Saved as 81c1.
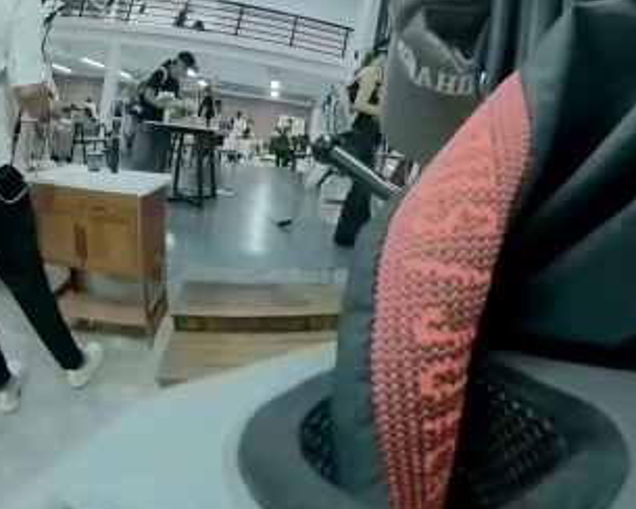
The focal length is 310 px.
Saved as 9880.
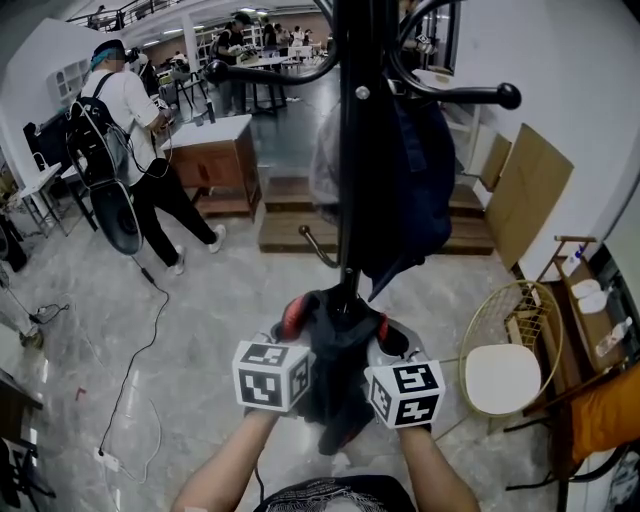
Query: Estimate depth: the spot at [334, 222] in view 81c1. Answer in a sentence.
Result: The estimated depth of the spot at [334, 222] in view 81c1 from the camera is 9.6 feet.
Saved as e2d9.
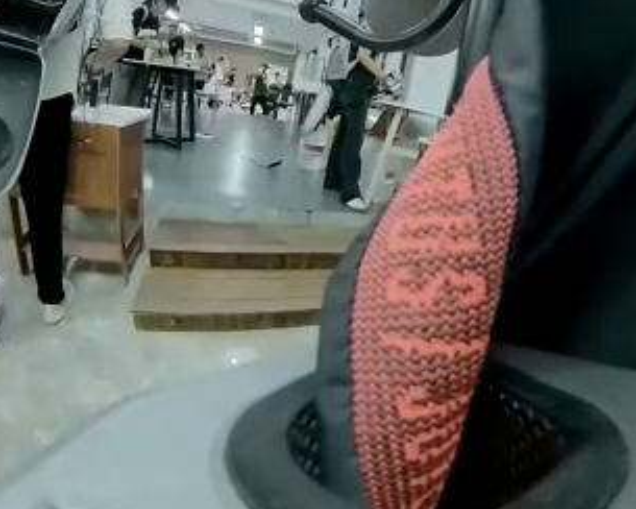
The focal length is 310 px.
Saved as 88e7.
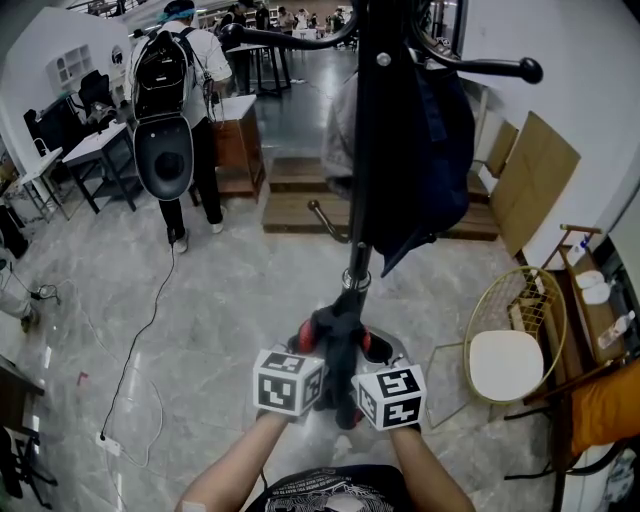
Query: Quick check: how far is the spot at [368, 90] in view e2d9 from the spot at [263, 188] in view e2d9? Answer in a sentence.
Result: In the real scene, the spot at [368, 90] in view e2d9 and the spot at [263, 188] in view e2d9 are separated by 3.4 feet, point to point.
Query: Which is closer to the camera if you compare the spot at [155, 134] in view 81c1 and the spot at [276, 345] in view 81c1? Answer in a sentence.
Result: Of the spot at [155, 134] in view 81c1 and the spot at [276, 345] in view 81c1, the shallower in depth is the spot at [276, 345] in view 81c1.
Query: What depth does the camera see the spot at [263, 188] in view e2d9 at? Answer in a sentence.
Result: The spot at [263, 188] in view e2d9 sits 7.7 feet from the camera.
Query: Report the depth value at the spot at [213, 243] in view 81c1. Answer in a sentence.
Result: Seen from the camera, the spot at [213, 243] in view 81c1 lies at a depth of 7.8 feet.
